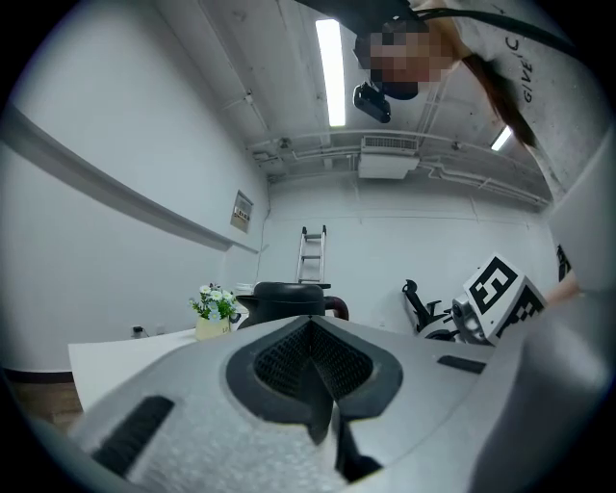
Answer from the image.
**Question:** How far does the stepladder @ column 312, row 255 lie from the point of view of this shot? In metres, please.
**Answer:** 2.44 meters

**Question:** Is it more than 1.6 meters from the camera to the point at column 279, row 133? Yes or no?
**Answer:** yes

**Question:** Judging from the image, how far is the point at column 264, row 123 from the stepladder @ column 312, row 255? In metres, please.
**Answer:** 2.15 meters

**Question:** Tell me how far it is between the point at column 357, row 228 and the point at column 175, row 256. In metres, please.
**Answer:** 2.56 meters

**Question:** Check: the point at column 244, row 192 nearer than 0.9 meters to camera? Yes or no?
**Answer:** no

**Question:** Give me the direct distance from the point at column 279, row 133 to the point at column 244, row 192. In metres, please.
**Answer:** 1.13 meters

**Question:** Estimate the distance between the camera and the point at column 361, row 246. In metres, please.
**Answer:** 2.35 meters

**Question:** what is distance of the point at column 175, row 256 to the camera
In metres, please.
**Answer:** 1.16 meters

